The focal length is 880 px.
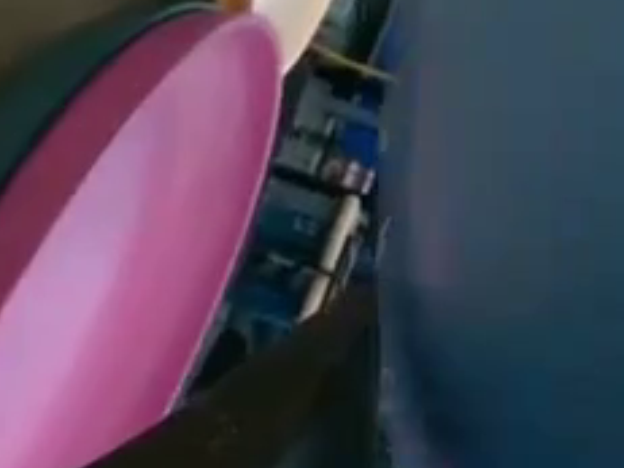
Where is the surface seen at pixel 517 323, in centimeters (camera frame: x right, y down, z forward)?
(2.2, 0.9, 9.1)

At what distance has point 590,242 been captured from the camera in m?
0.087

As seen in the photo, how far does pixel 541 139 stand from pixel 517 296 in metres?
0.017

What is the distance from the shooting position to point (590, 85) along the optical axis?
8.5 cm

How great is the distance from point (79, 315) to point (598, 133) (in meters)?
0.244

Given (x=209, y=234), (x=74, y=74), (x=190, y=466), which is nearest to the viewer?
(x=190, y=466)

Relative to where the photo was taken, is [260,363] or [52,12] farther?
[52,12]

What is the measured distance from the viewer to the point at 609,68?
8.5 centimetres

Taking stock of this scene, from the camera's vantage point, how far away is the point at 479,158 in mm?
91

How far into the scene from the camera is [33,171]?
16.9cm

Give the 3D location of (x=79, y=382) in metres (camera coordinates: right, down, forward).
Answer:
(-0.074, 0.048, 0.308)

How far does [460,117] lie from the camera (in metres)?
0.092

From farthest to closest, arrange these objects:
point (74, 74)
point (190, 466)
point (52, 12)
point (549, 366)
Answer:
point (52, 12), point (74, 74), point (549, 366), point (190, 466)

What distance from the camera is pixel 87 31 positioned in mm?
210

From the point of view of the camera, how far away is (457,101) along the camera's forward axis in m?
0.092

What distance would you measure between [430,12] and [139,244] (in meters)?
0.230

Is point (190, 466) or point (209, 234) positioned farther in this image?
point (209, 234)

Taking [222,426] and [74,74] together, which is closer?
[222,426]

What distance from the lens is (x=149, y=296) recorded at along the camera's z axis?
0.321 metres

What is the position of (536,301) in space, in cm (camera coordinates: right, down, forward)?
(2.4, 0.7, 9.0)

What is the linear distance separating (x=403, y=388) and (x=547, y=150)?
3.3cm
